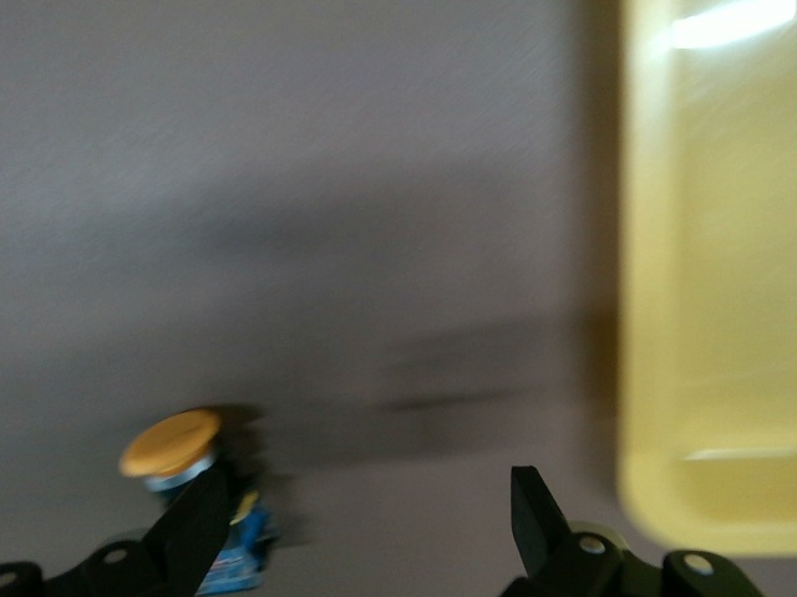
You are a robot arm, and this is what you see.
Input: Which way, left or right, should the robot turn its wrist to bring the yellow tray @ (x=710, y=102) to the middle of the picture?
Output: Right.
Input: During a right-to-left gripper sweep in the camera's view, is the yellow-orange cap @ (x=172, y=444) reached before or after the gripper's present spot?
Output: After.
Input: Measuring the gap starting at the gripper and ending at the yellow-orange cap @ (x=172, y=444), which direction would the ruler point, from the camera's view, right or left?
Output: Left.
